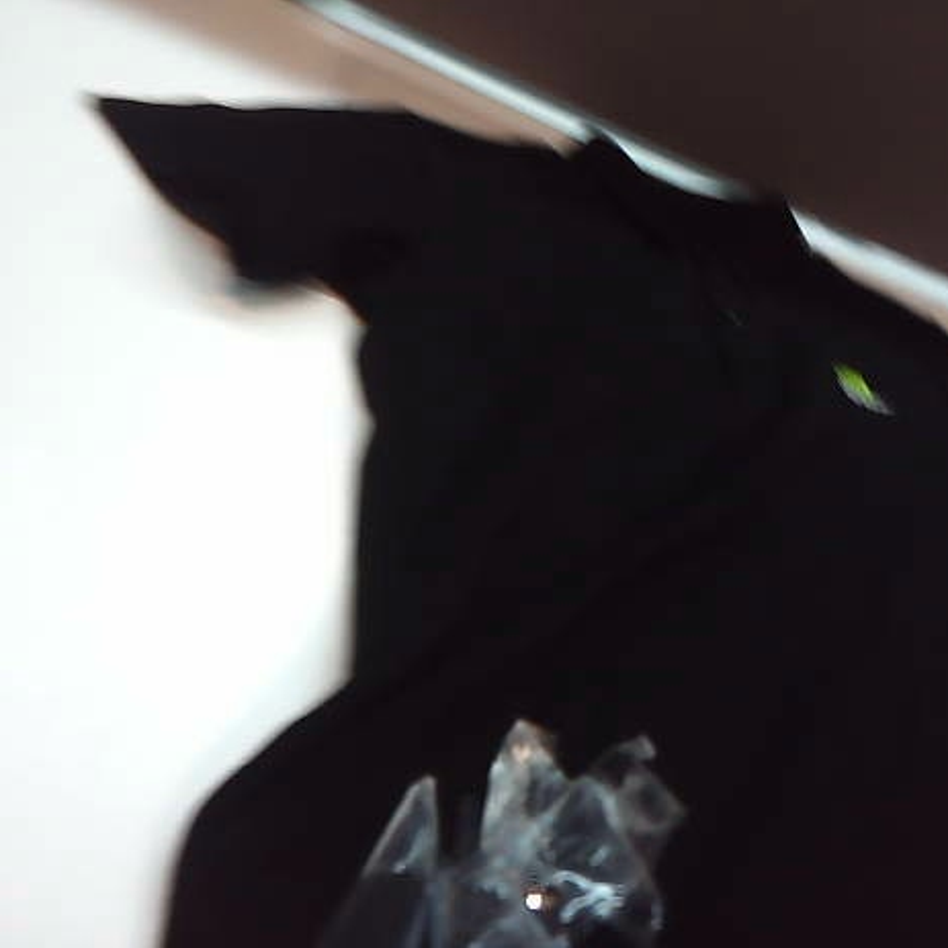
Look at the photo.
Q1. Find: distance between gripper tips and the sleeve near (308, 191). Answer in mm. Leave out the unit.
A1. 411

